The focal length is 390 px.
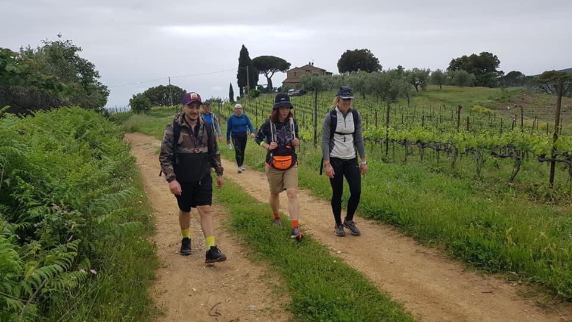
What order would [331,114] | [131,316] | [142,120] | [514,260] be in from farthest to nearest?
1. [142,120]
2. [331,114]
3. [514,260]
4. [131,316]

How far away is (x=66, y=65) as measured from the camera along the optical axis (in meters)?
26.3

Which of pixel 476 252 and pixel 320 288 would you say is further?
pixel 476 252

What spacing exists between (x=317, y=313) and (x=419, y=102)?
156 feet

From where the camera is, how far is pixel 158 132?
22.9 metres

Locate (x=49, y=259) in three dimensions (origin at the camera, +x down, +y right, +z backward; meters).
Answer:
(0.69, -1.67, -2.77)

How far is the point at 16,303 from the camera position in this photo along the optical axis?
2.31 m

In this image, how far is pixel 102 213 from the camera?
12.4 feet

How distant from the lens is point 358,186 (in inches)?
206

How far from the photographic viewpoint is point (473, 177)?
29.8 ft

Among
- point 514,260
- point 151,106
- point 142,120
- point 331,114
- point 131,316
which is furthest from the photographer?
point 151,106

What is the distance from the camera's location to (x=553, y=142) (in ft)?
25.6

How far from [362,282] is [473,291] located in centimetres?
108

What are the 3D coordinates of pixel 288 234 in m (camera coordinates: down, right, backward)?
(0.98, 0.04, -5.21)

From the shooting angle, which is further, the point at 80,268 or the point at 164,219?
the point at 164,219

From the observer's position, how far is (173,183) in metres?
4.24

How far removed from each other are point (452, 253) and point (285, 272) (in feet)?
6.68

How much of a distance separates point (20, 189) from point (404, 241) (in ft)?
14.3

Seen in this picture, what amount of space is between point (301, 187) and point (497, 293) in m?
5.02

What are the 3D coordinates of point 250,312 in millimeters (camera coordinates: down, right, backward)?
(1376, -322, -3549)

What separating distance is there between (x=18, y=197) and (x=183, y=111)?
70.7 inches

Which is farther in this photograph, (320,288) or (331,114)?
(331,114)

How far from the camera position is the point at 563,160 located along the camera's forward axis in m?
7.78
